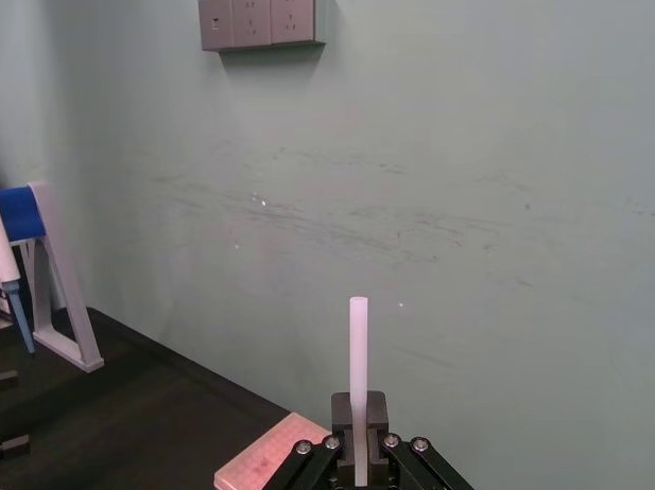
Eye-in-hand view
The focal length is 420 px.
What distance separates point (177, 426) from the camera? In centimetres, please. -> 52.2
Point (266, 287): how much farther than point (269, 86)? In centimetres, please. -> 13.3
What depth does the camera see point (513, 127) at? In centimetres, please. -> 57.0
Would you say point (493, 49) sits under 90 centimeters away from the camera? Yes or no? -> yes
